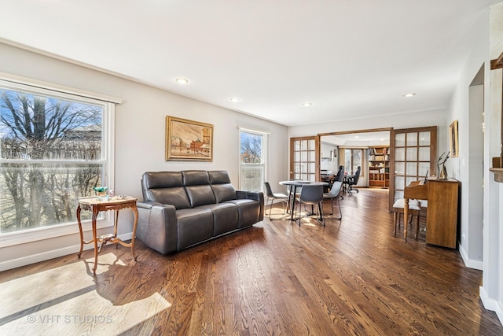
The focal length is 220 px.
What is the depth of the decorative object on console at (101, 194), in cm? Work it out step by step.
Opposite edges: (93, 189), (108, 189)
Real span ≈ 17.1 cm
Apparent span = 108 - 93 = 15 px
Distance from the camera = focal length * real span / apparent span = 220 * 17.1 / 15 = 250.8 cm
